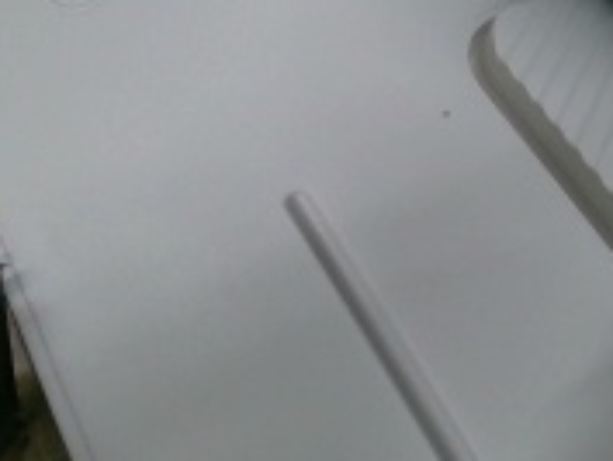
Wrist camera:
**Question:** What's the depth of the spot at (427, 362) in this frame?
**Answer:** 9.4 cm

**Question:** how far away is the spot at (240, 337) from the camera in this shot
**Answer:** 9.2 cm

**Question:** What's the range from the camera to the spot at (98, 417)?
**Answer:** 8.5 cm

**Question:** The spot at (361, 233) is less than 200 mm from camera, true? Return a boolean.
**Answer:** true

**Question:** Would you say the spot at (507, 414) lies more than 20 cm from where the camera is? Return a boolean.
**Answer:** false

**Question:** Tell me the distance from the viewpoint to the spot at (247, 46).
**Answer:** 11.5 cm

